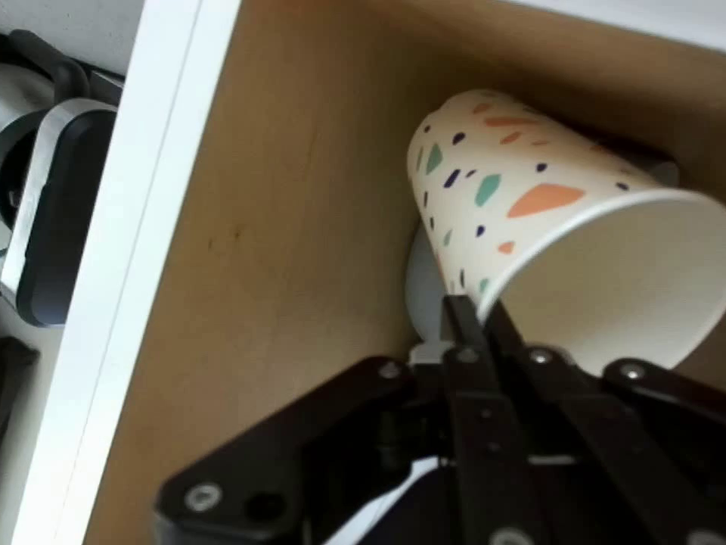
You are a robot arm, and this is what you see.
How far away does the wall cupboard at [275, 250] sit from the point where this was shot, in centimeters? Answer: 25.5 cm
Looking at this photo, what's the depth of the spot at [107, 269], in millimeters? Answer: 227 mm
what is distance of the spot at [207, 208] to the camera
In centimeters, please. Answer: 21.3 cm
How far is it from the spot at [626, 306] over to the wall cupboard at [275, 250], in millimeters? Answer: 148 mm
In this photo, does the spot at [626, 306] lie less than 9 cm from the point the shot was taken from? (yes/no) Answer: no
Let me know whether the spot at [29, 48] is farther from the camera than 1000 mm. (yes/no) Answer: no
